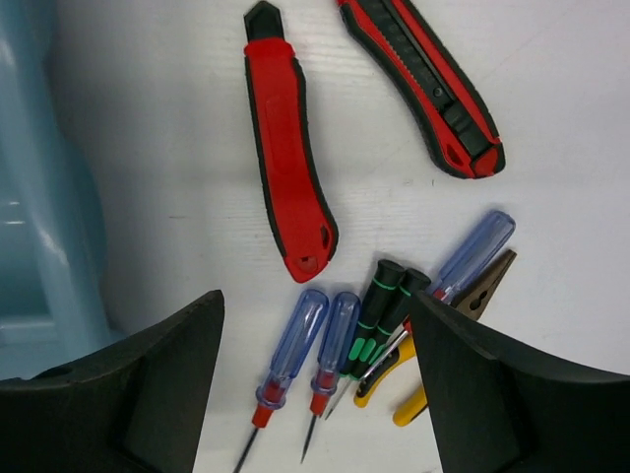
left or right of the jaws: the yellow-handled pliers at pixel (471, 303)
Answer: right
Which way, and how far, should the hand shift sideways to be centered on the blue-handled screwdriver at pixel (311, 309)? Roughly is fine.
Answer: left by 3 millimeters
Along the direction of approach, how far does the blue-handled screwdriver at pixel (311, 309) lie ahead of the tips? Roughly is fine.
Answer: 57 millimeters
